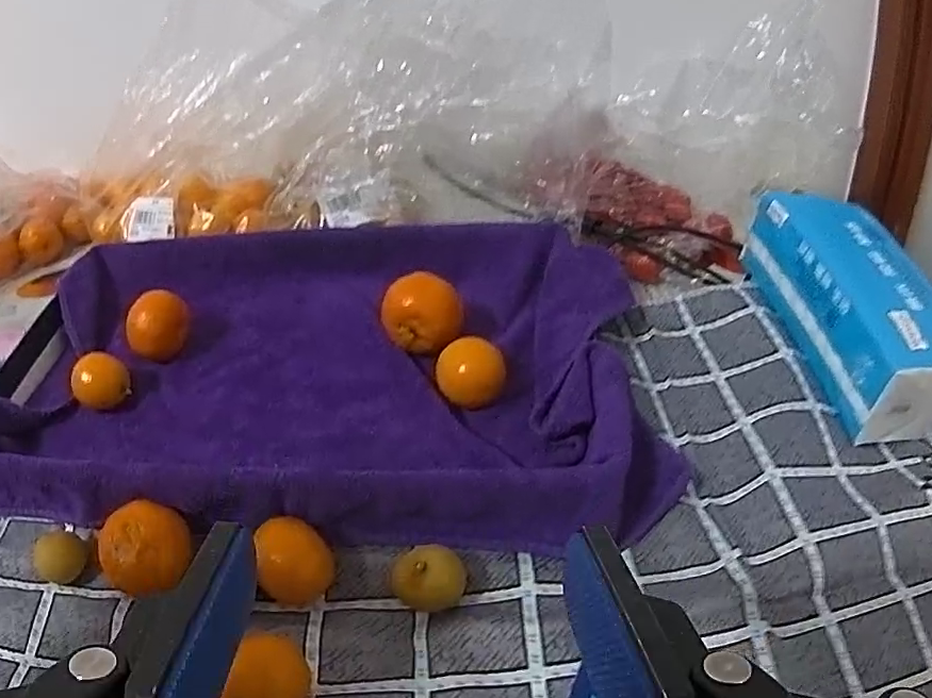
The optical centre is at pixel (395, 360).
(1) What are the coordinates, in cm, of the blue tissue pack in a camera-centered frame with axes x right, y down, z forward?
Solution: (22.3, -1.0, 24.9)
